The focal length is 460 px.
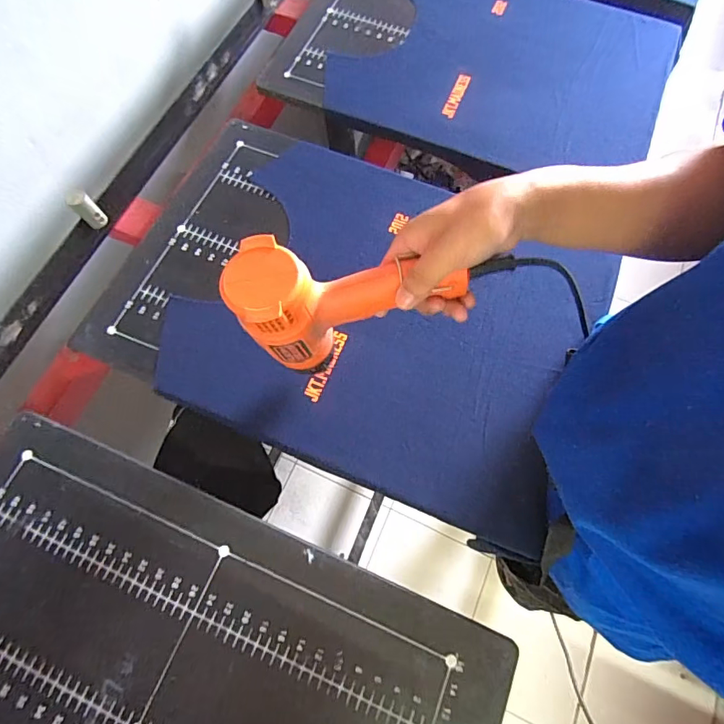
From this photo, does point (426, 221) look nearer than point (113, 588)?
Yes

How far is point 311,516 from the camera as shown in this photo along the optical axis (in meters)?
1.377

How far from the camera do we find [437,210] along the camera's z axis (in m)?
0.333

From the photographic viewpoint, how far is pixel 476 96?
2.236ft

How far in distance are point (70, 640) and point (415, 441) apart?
0.390 meters

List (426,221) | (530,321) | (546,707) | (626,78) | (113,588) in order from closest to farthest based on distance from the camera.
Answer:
1. (426,221)
2. (113,588)
3. (530,321)
4. (626,78)
5. (546,707)

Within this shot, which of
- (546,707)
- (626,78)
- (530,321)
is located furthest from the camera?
(546,707)

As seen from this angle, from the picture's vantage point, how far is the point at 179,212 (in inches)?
25.12

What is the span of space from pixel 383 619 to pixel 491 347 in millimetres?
313

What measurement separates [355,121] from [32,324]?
20.73 inches

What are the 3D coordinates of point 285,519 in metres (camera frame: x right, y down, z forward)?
(-0.211, 0.443, 1.362)

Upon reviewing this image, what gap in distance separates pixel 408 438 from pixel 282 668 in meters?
0.249

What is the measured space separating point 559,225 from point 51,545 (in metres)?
0.585

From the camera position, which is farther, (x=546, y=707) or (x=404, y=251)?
(x=546, y=707)

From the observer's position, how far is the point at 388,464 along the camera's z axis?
0.517 meters

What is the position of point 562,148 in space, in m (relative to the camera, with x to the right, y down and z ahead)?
(0.307, -0.327, 0.653)

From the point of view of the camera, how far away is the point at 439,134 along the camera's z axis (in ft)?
2.157

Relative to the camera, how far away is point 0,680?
0.481 meters

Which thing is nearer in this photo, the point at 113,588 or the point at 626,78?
the point at 113,588

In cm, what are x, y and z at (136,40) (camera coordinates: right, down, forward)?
(-34.0, -49.0, 67.5)

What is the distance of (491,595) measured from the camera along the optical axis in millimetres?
1341

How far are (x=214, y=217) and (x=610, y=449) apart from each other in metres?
0.555

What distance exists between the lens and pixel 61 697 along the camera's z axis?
47.5 centimetres
